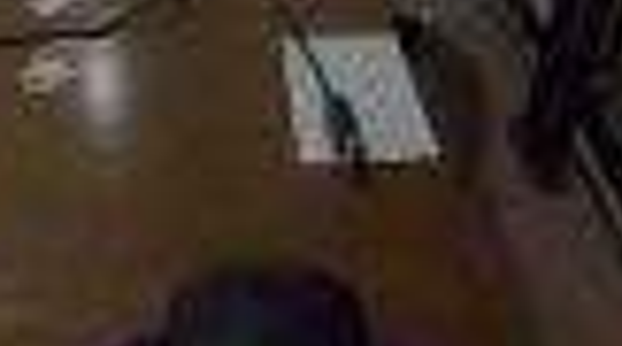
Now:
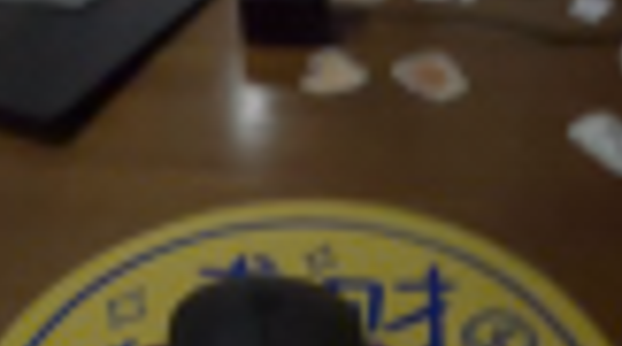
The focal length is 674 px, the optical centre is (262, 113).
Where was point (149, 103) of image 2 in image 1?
out of view
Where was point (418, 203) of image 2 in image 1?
out of view
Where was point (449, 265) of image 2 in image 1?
out of view
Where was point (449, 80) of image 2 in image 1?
out of view
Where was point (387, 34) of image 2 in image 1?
out of view
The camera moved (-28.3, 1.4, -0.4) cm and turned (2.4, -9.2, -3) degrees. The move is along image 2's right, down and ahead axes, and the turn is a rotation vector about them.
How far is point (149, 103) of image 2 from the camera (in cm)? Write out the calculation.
Match in image 1: out of view, so can't triangulate
Depth ~ 34.7 cm
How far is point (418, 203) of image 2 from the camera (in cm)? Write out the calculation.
Match in image 1: out of view, so can't triangulate
Depth ~ 27.4 cm
